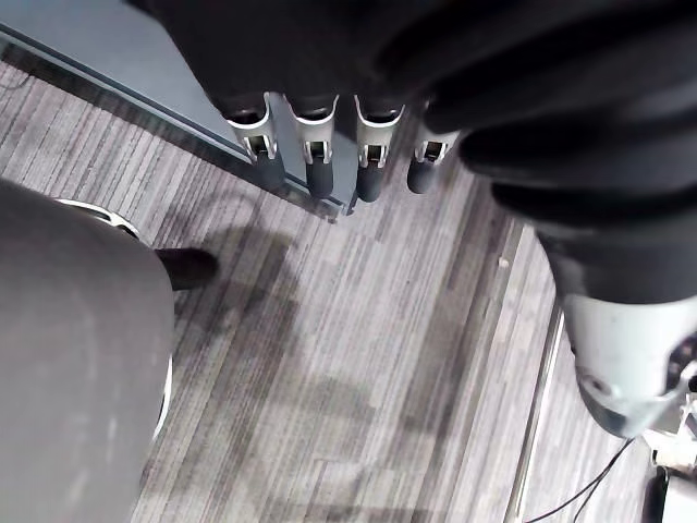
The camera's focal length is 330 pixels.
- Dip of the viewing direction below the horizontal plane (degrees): 65
